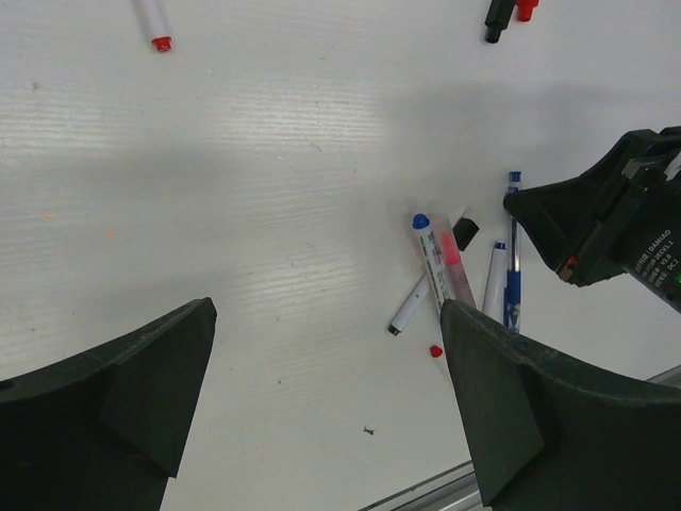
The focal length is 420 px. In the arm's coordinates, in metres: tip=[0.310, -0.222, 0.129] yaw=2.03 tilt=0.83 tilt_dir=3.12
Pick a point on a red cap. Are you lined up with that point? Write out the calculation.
Red cap: pixel (162, 43)
Going straight down, the gripper lands at: (247, 258)
Gap right in the picture ≈ -0.039 m
Gap up in the picture ≈ 0.114 m
Picture right, in the arm's axes = (cos(yaw), sin(yaw)) = (cos(2.03), sin(2.03)) = (-0.443, 0.896)
Picture up, in the arm's axes = (-sin(yaw), cos(yaw)) = (-0.896, -0.443)
Move = gap right × picture right + gap up × picture up = -0.039 × (-0.443, 0.896) + 0.114 × (-0.896, -0.443) = (-0.085, -0.085) m
Goal = tip + move = (0.310, -0.222) + (-0.085, -0.085) = (0.225, -0.307) m
Length of the move = √((-0.085)² + (-0.085)²) = 0.120 m
Lined up (within 0.02 m)? 0.120 ≥ 0.02, so no
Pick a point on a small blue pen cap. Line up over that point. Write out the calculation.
Small blue pen cap: pixel (419, 223)
Going straight down, the gripper lands at: (247, 258)
Gap right in the picture ≈ 0.109 m
Gap up in the picture ≈ 0.018 m
Picture right, in the arm's axes = (cos(yaw), sin(yaw)) = (cos(2.03), sin(2.03)) = (-0.443, 0.896)
Picture up, in the arm's axes = (-sin(yaw), cos(yaw)) = (-0.896, -0.443)
Move = gap right × picture right + gap up × picture up = 0.109 × (-0.443, 0.896) + 0.018 × (-0.896, -0.443) = (-0.064, 0.090) m
Goal = tip + move = (0.310, -0.222) + (-0.064, 0.090) = (0.246, -0.132) m
Length of the move = √((-0.064)² + 0.090²) = 0.110 m
Already lined up (within 0.02 m)? 0.110 ≥ 0.02, so no
